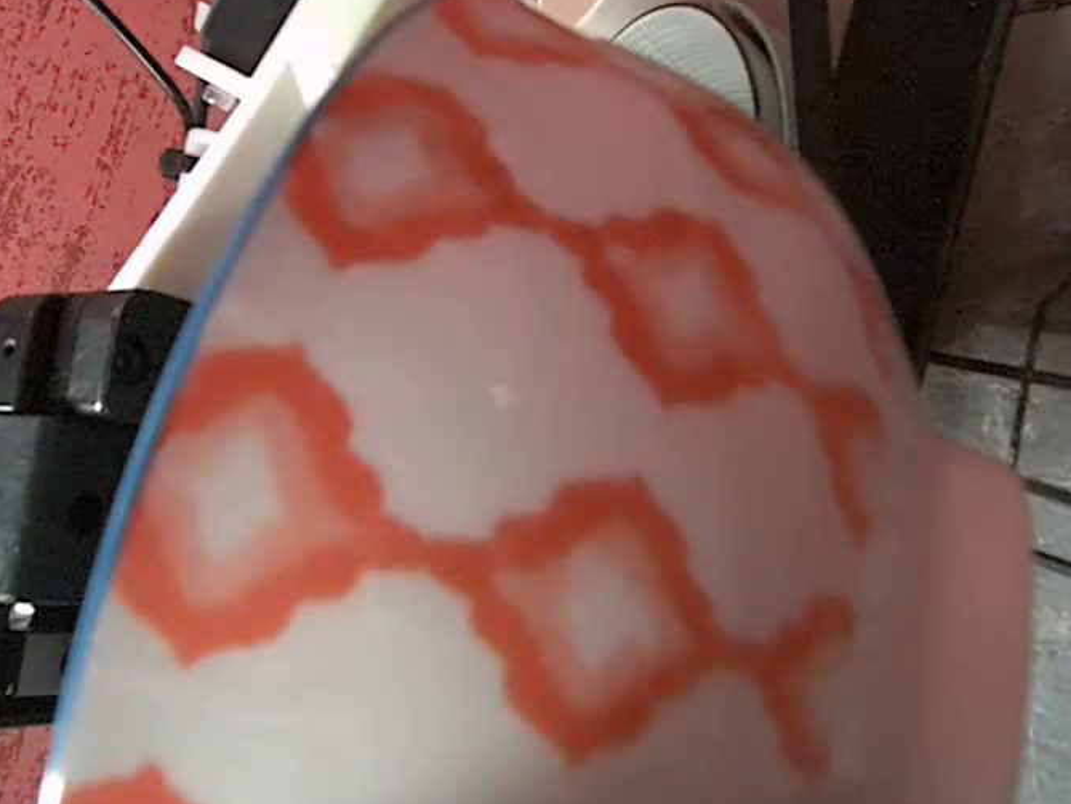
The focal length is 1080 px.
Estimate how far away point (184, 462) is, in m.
0.064
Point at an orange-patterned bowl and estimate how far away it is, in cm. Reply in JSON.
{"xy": [532, 788], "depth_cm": 6.4}
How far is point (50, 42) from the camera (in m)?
0.706
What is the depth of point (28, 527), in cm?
16.9
